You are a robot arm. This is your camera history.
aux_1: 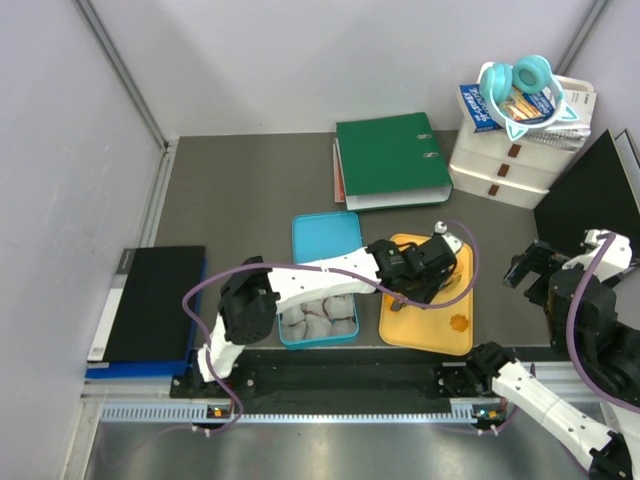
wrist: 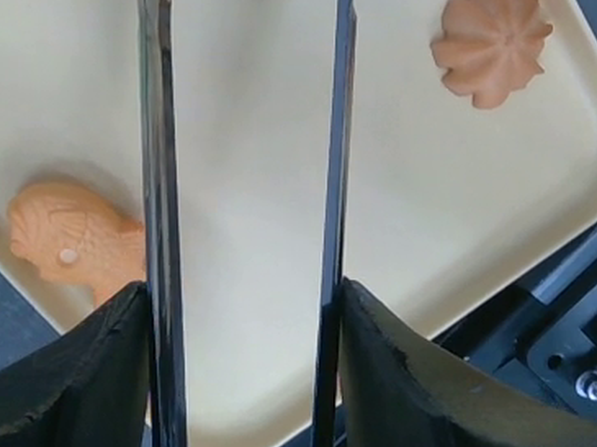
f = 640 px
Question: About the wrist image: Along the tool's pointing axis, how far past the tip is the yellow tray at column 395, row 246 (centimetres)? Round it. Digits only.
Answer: 7

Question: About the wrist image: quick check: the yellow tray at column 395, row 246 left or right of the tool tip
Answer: right

